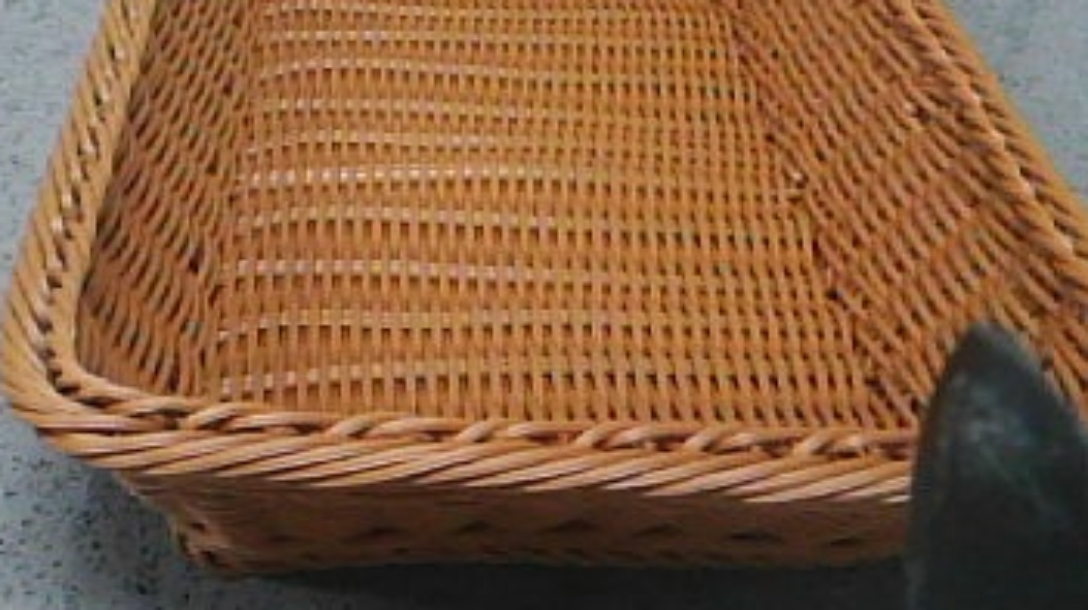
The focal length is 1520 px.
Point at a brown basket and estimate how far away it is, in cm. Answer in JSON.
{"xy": [544, 184], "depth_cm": 45.5}
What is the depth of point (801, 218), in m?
0.449
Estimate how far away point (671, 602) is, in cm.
33.8
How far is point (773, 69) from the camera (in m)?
0.506
